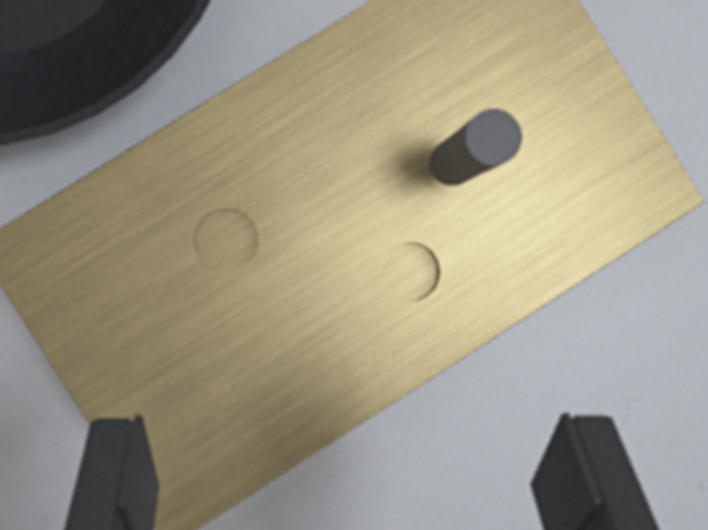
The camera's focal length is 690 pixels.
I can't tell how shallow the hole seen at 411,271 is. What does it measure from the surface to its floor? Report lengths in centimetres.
Roughly 0.4 cm
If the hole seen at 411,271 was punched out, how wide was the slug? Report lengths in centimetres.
Roughly 1.7 cm
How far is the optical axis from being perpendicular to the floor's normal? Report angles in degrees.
Roughly 83 degrees
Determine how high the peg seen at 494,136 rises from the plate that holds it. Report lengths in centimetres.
Roughly 3.8 cm
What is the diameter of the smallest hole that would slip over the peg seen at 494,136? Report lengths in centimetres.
Roughly 1.4 cm
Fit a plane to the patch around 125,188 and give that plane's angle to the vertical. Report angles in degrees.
Roughly 90 degrees
